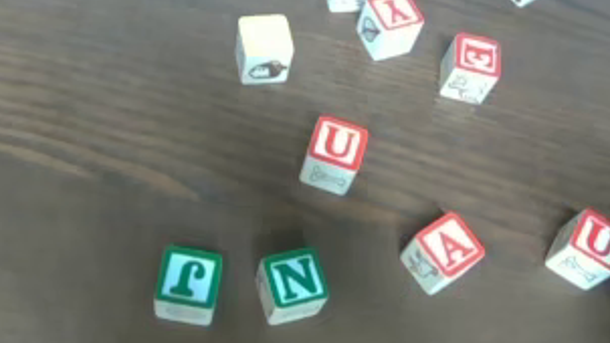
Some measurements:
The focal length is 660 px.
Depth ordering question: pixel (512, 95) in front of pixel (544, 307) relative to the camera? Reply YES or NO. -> NO
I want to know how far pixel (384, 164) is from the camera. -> 41.2 cm
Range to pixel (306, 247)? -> 37.6 cm
